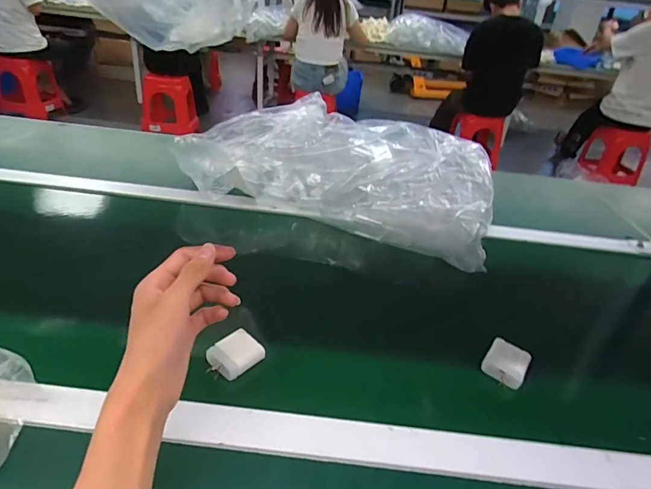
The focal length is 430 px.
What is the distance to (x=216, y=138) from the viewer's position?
0.74m

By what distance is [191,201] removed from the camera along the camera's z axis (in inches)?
29.26

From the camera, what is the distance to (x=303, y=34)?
2541 mm

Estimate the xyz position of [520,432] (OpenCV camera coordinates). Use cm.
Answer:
(20.8, 20.1, 46.6)

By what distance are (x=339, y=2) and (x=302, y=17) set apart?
226mm

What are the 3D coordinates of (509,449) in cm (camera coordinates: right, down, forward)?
(17.0, 18.9, 40.2)

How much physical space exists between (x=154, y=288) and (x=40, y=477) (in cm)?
18.5

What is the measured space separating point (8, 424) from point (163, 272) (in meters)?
0.18

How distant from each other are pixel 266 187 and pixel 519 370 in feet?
1.64

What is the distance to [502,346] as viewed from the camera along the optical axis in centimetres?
49.8

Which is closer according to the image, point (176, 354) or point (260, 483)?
point (176, 354)

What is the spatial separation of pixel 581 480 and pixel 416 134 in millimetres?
592

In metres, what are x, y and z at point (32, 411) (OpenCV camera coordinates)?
(-0.258, 0.147, 0.379)

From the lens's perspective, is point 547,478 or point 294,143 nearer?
point 547,478

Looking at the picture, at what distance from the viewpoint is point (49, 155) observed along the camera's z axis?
102.5 cm

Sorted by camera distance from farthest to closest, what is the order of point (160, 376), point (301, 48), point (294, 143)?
1. point (301, 48)
2. point (294, 143)
3. point (160, 376)

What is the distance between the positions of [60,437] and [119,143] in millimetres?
774

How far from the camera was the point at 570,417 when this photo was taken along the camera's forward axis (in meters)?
0.47

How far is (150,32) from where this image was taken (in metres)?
0.65

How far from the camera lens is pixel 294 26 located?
2564 millimetres

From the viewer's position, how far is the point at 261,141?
2.433 ft

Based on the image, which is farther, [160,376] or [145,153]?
[145,153]

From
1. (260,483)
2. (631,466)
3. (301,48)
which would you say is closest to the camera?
(260,483)
